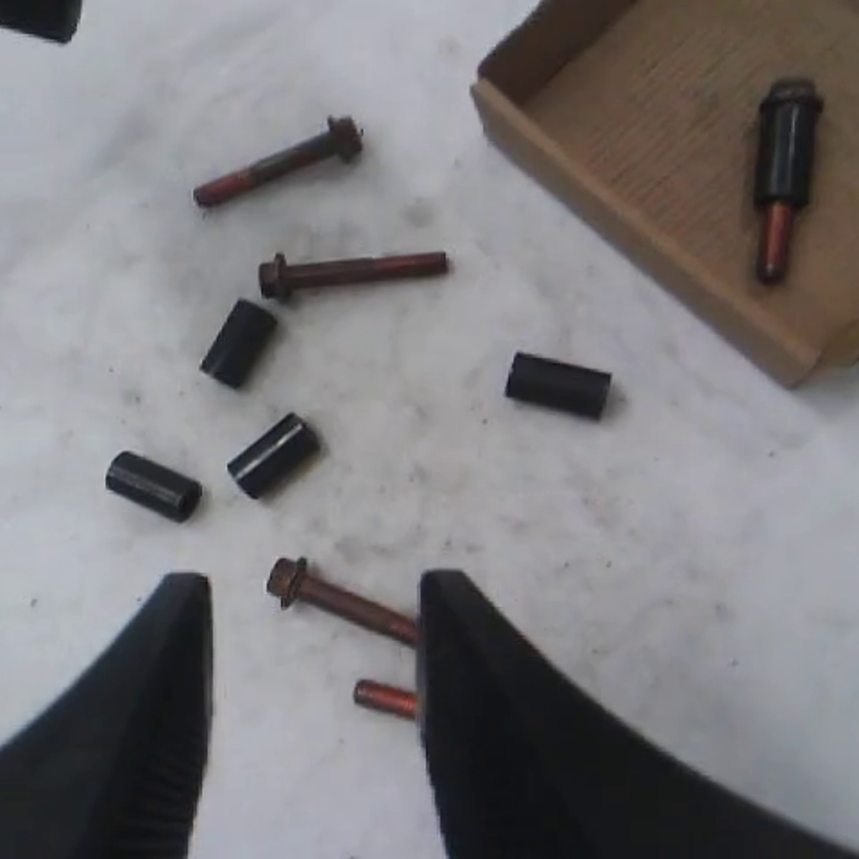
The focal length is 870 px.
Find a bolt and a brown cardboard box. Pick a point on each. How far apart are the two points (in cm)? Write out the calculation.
Bolt: pixel (340, 142), depth ≈ 35.2 cm
Brown cardboard box: pixel (623, 99), depth ≈ 34.0 cm
Offset in the image plane ≈ 11.0 cm
Depth offset = 35.2 − 34.0 = 1.2 cm
Total distance = √(offset in the image plane² + depth offset²) = √(11.0² + 1.2²) = 11.1 cm
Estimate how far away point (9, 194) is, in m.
0.403
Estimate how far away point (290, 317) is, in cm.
35.4
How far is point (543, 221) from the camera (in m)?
0.338
